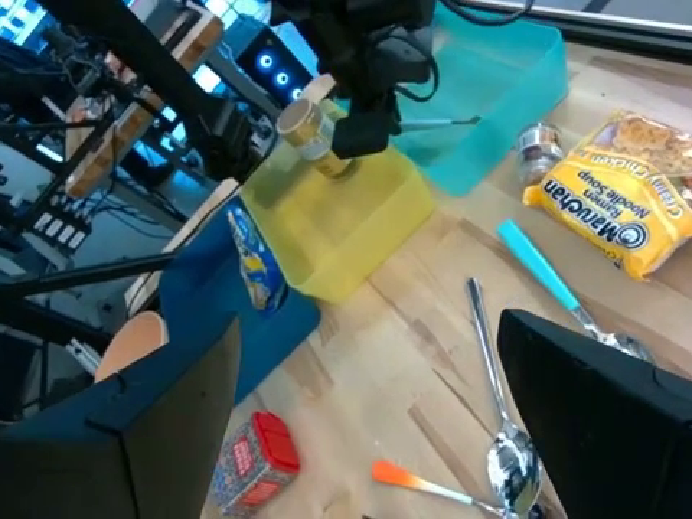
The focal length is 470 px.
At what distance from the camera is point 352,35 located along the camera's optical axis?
0.46 m

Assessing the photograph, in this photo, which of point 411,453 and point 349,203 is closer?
point 411,453

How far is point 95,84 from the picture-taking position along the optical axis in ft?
4.69

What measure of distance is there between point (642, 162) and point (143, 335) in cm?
62.9

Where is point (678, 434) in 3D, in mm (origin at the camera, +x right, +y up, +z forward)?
(45, -24, 64)

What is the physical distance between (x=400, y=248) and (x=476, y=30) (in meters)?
0.31

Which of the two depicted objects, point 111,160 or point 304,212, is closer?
point 304,212

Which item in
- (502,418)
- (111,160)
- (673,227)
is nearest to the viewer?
(673,227)

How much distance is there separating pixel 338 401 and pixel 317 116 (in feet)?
1.12

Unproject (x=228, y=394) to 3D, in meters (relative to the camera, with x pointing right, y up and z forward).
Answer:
(-0.024, -0.028, 0.096)

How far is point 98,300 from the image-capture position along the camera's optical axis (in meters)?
2.55

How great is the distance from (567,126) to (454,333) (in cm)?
24.0

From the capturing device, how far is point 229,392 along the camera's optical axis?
0.10m

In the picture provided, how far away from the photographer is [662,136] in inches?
14.45

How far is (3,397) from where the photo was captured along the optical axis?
9.322ft

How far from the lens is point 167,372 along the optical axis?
7.4 cm

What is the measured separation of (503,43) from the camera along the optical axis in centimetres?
56.6

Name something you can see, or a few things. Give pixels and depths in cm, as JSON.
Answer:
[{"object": "teal bin", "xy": [496, 72], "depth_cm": 57.3}, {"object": "rod", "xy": [443, 123], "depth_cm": 58.6}]
